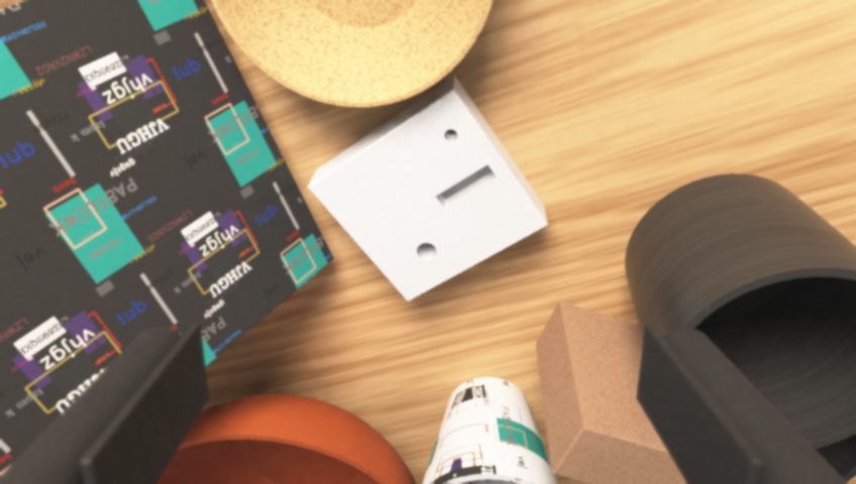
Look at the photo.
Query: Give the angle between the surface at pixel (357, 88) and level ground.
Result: about 53°
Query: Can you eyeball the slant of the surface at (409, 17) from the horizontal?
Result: about 41°
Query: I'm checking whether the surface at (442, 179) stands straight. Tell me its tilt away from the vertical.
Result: about 90°
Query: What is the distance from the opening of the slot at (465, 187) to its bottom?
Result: about 0.8 centimetres
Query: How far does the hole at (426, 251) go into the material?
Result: about 1.1 centimetres
